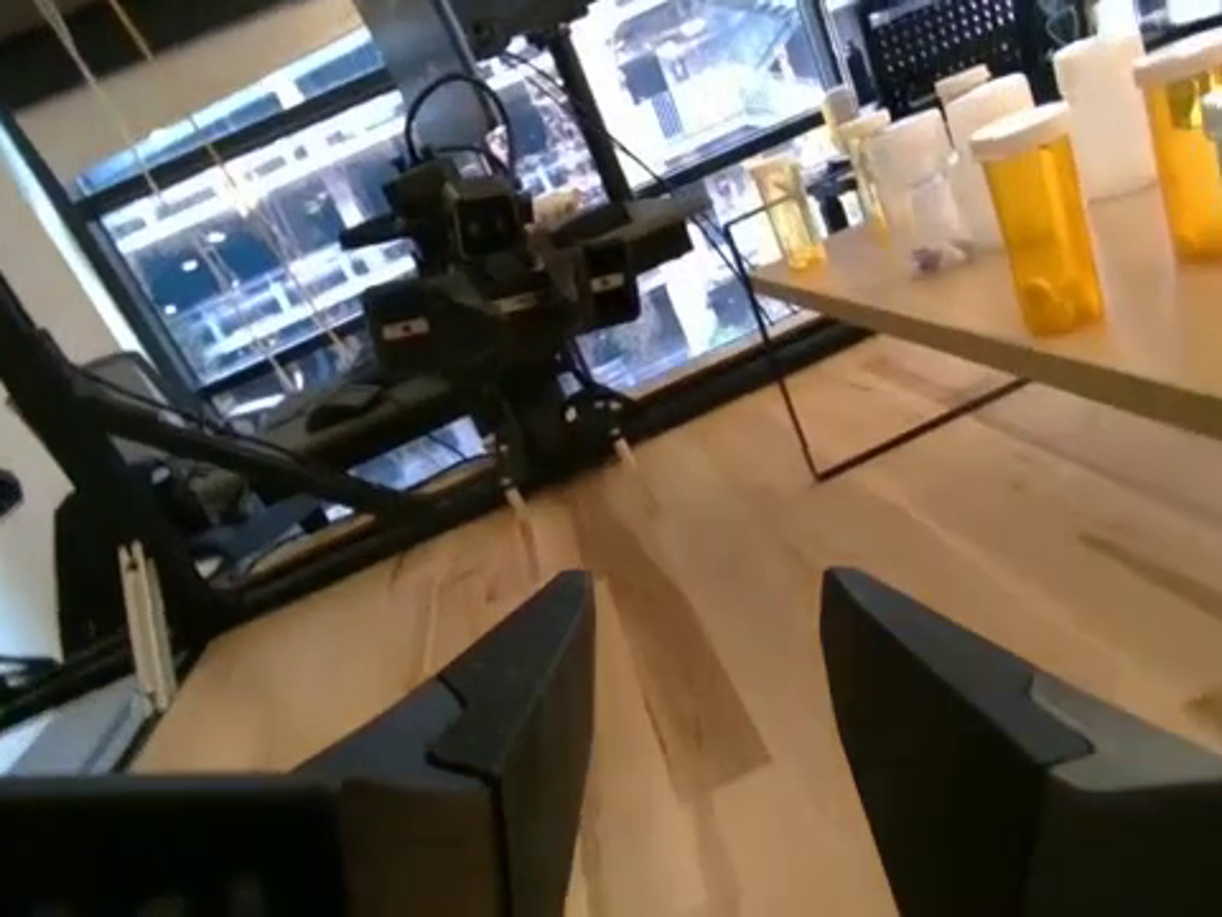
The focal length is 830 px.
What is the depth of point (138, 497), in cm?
69.8
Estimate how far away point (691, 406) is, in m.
0.775
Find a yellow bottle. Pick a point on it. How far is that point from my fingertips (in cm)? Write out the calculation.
Where the fingertips would meet: at (721, 601), depth ≈ 10.9 cm
Yellow bottle: at (1024, 143), depth ≈ 21.9 cm
Forward = object depth − fingertip depth = 21.9 − 10.9 = 11.0 cm
Right of the fingertips ≈ 9.2 cm
Down from the fingertips ≈ -10.3 cm
Straight-line distance = √(forward² + right² + down²) = √(11.0² + 9.2² + (-10.3)²) = 17.7 cm
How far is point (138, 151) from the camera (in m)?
3.300
